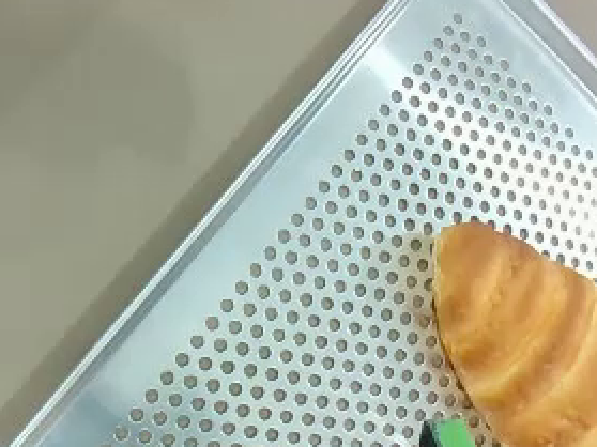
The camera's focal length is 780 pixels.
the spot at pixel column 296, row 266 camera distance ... 27.8 centimetres
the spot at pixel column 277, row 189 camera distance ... 27.8 centimetres
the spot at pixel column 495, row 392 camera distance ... 27.1 centimetres
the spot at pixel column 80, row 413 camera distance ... 24.5 centimetres
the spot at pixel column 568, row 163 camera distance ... 32.5 centimetres
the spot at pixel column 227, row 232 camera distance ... 27.0 centimetres
